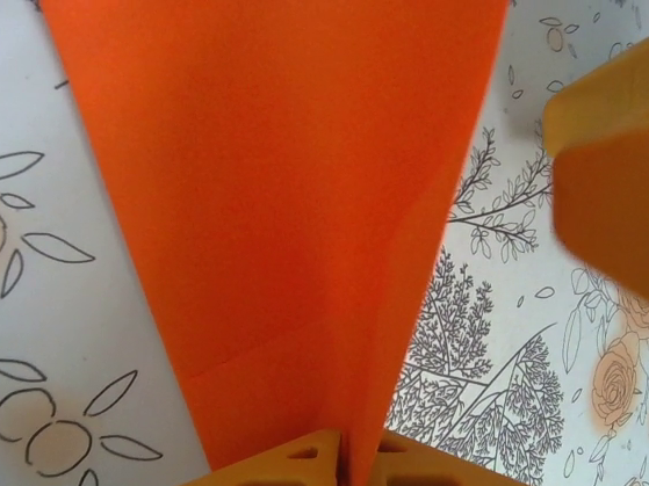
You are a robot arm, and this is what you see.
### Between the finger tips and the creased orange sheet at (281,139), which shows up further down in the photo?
the finger tips

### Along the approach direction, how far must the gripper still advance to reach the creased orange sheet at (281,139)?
around 2.1 centimeters

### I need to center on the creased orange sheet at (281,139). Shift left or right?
left

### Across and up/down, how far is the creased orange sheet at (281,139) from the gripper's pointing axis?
left: 1.3 centimeters, up: 5.8 centimeters

